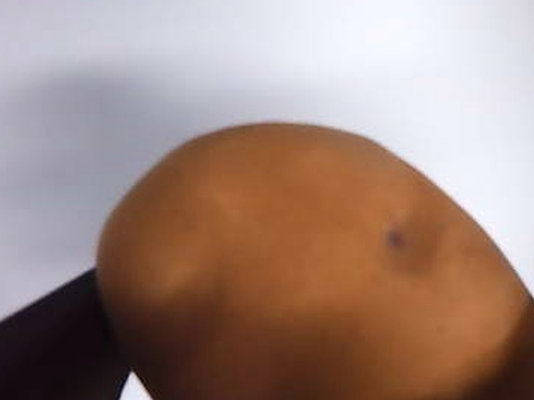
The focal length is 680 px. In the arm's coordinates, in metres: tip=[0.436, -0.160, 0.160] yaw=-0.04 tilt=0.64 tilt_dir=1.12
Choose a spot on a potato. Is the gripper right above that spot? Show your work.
Potato: at (341, 312)
Spot straight below the gripper: (352, 264)
Offset right in the image ≈ -0.012 m
Offset up in the image ≈ -0.007 m
Image right, in the arm's axes = (cos(yaw), sin(yaw)) = (cos(-0.04), sin(-0.04)) = (0.999, -0.040)
Image up, in the arm's axes = (-sin(yaw), cos(yaw)) = (0.040, 0.999)
Move = offset right * image right + offset up * image up = -0.012 * (0.999, -0.040) + (-0.007) * (0.040, 0.999) = (-0.012, -0.007) m
Goal = tip + move = (0.436, -0.160) + (-0.012, -0.007) = (0.424, -0.167) m
Length of the move = sqrt((-0.012)^2 + (-0.007)^2) = 0.014 m
Lined up (within 0.02 m)? 0.014 < 0.02, so yes
